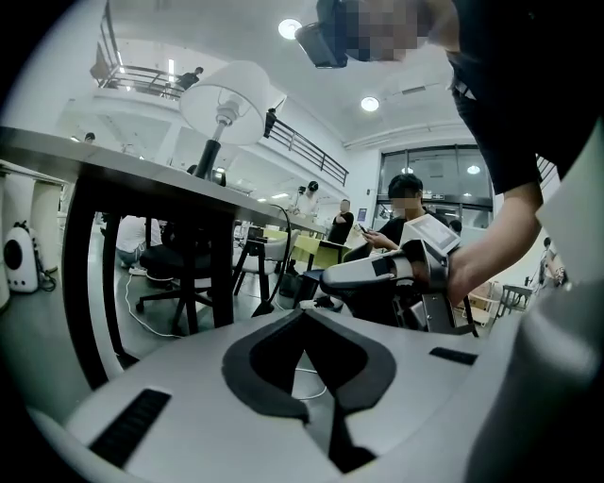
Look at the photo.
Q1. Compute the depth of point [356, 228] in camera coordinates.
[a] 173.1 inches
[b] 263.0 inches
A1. [a]

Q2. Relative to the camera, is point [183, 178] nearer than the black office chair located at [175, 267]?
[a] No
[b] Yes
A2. [b]

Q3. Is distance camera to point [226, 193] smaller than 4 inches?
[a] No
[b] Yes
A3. [a]

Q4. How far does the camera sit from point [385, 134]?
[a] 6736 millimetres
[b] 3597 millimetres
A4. [b]

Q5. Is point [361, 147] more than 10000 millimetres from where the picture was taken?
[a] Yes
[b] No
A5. [b]

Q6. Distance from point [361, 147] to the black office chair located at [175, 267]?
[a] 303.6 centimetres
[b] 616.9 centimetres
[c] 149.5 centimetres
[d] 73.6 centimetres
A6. [b]

